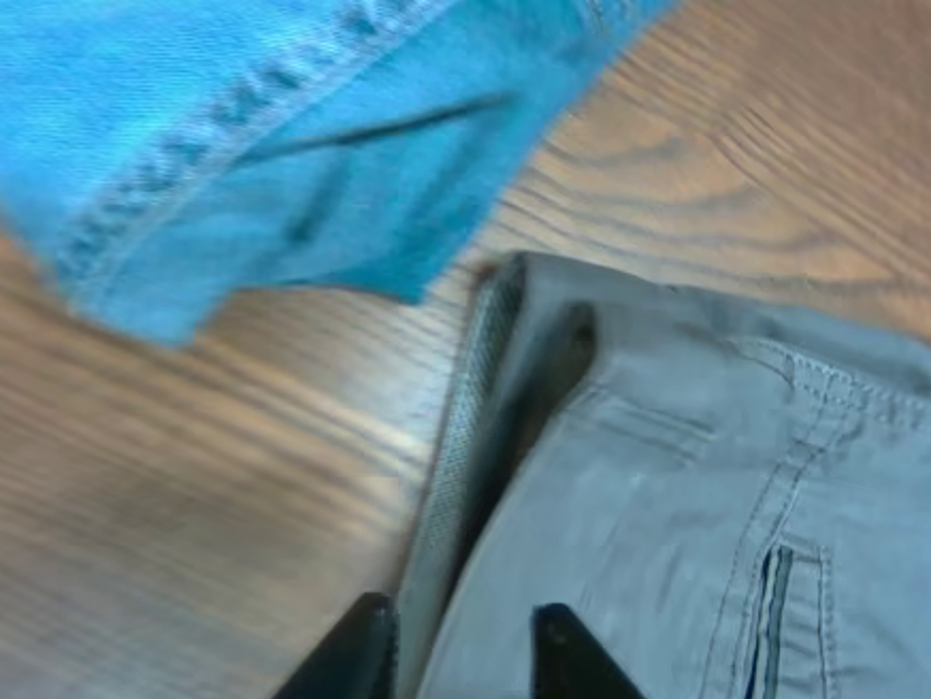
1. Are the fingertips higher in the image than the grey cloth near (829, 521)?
No.
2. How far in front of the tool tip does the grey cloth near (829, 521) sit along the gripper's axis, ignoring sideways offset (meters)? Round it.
Looks like 0.12 m.
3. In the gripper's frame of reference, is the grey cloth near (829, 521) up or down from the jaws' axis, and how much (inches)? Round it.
It's 3 in down in the gripper's frame.
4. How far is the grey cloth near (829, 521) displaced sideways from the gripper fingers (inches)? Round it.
From here, 5 in right.
